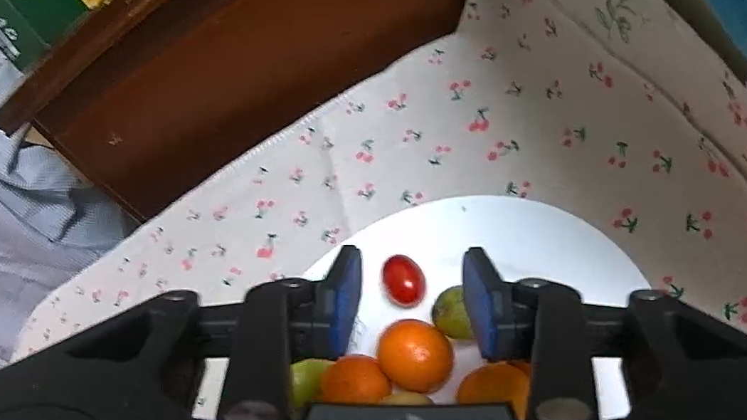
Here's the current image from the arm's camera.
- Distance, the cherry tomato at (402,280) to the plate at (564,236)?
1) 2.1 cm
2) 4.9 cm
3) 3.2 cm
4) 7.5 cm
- 4
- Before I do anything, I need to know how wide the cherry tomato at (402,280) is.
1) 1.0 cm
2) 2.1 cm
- 2
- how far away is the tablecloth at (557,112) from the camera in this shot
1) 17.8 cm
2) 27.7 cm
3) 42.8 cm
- 2
